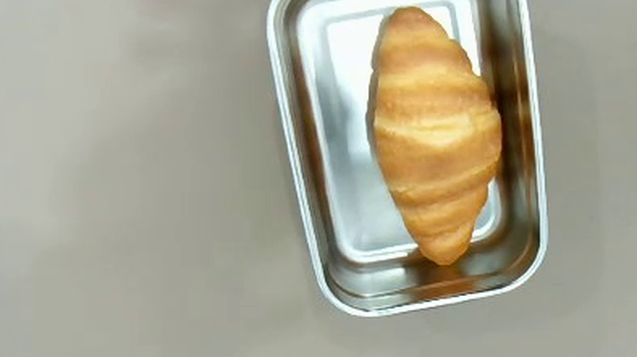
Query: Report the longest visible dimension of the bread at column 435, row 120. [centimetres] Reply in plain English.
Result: I'd put the bread at column 435, row 120 at 13.5 centimeters.
